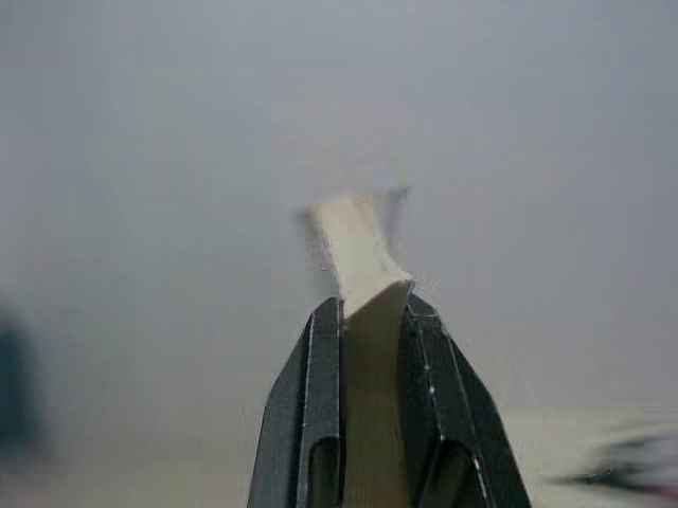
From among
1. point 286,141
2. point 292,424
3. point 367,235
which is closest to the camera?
point 292,424

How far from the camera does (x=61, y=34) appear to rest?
84.0cm

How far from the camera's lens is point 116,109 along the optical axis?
0.841 metres

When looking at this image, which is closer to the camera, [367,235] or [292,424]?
[292,424]

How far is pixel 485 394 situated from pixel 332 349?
28 millimetres

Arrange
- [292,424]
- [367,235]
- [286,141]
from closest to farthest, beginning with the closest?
[292,424], [367,235], [286,141]

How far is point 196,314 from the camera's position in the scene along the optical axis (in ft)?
2.786

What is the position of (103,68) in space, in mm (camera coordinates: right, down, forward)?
(-457, -354, 838)

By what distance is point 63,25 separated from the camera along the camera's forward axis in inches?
33.03

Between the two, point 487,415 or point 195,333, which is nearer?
point 487,415

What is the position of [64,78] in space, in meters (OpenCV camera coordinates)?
(-0.536, -0.335, 0.843)

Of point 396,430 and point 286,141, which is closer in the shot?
point 396,430

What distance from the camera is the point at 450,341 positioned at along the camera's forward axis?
0.084 meters

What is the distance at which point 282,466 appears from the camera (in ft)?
0.203

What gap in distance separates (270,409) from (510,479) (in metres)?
0.039

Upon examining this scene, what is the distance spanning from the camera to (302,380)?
0.076 metres

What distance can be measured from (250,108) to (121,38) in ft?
0.934

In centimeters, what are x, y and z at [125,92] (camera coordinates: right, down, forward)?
(-41.5, -30.7, 83.8)

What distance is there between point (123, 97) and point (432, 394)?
0.938 meters

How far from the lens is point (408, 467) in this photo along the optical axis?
3.09 inches

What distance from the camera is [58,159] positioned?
33.58 inches

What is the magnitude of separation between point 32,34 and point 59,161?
24.7 centimetres
